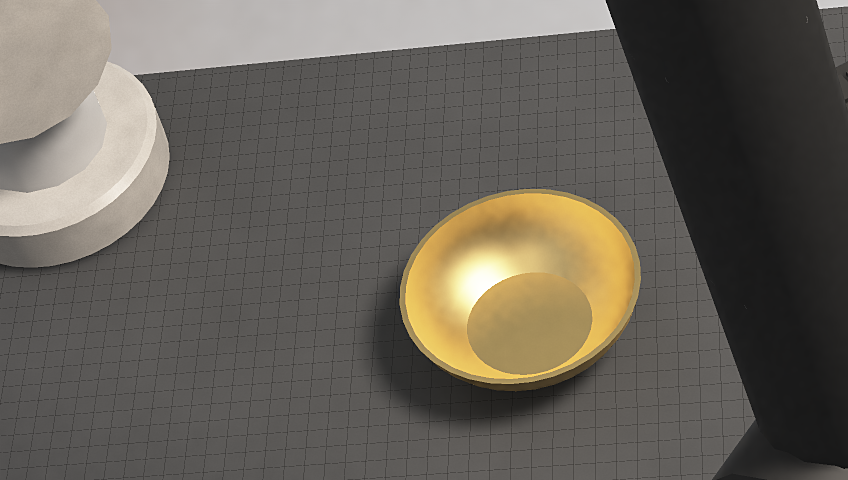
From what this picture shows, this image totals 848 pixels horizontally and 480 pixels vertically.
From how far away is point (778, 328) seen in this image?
3.105ft

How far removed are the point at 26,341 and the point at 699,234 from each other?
534 mm

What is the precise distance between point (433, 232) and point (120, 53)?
1134 millimetres

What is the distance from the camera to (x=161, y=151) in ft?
4.603

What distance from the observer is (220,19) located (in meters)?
2.396

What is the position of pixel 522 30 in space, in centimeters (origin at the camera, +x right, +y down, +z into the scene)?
(8.8, -18.7, 231.7)

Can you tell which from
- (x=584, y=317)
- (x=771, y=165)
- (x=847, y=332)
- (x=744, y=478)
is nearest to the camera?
(x=771, y=165)

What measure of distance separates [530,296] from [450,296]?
0.040 m

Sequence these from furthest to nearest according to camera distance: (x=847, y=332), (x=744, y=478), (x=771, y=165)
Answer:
1. (x=744, y=478)
2. (x=847, y=332)
3. (x=771, y=165)

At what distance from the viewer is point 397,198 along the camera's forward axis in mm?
1375

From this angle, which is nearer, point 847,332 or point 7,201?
point 847,332

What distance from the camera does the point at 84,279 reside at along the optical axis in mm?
1381

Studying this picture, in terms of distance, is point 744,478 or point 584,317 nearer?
point 744,478

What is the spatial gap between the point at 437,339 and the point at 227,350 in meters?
0.116

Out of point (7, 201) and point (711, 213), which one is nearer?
point (711, 213)

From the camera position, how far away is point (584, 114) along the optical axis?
138.8 centimetres

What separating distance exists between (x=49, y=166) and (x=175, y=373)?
0.435ft

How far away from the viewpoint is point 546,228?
4.329ft

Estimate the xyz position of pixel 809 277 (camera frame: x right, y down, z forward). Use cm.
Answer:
(13.8, 1.3, 92.6)

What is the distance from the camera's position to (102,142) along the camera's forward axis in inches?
54.74

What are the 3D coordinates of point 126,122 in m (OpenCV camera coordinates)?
(-0.160, -0.063, 1.398)

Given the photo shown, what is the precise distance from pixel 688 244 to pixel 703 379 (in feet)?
0.278

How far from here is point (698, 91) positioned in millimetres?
863
